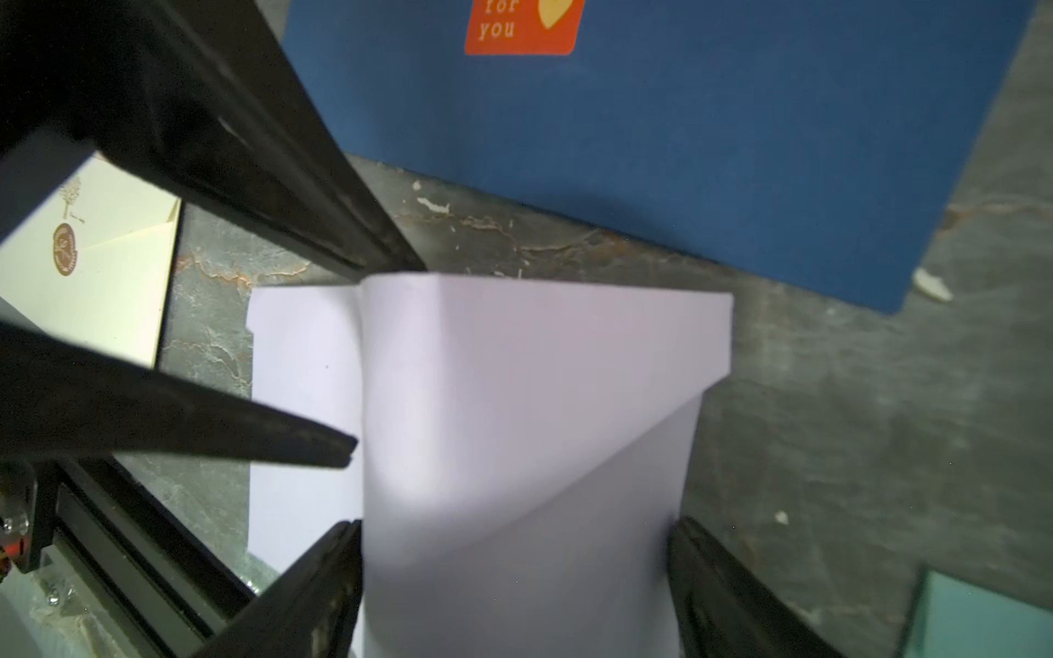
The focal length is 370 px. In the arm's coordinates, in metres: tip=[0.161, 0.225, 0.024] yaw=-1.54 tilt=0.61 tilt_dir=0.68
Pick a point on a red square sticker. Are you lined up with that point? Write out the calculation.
Red square sticker: pixel (510, 26)
Where the gripper would land if lowered straight down: (543, 508)
Gap right in the image ≈ -0.011 m
Gap up in the image ≈ 0.137 m
Image right, in the arm's axes = (cos(yaw), sin(yaw)) = (cos(-1.54), sin(-1.54)) = (0.031, -1.000)
Image up, in the arm's axes = (-sin(yaw), cos(yaw)) = (1.000, 0.031)
Move = gap right × image right + gap up × image up = -0.011 × (0.031, -1.000) + 0.137 × (1.000, 0.031) = (0.137, 0.015) m
Goal = tip + move = (0.161, 0.225) + (0.137, 0.015) = (0.298, 0.240) m
Distance to move = √(0.137² + 0.015²) = 0.138 m
Lined up (within 0.02 m)? 0.138 ≥ 0.02, so no
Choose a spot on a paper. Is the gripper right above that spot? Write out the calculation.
Paper: pixel (85, 259)
Where the gripper would land if lowered straight down: (543, 508)
Gap right in the image ≈ -0.285 m
Gap up in the image ≈ 0.087 m
Image right, in the arm's axes = (cos(yaw), sin(yaw)) = (cos(-1.54), sin(-1.54)) = (0.031, -1.000)
Image up, in the arm's axes = (-sin(yaw), cos(yaw)) = (1.000, 0.031)
Move = gap right × image right + gap up × image up = -0.285 × (0.031, -1.000) + 0.087 × (1.000, 0.031) = (0.078, 0.288) m
Goal = tip + move = (0.161, 0.225) + (0.078, 0.288) = (0.239, 0.513) m
Distance to move = √(0.078² + 0.288²) = 0.298 m
Lined up (within 0.02 m)? 0.298 ≥ 0.02, so no
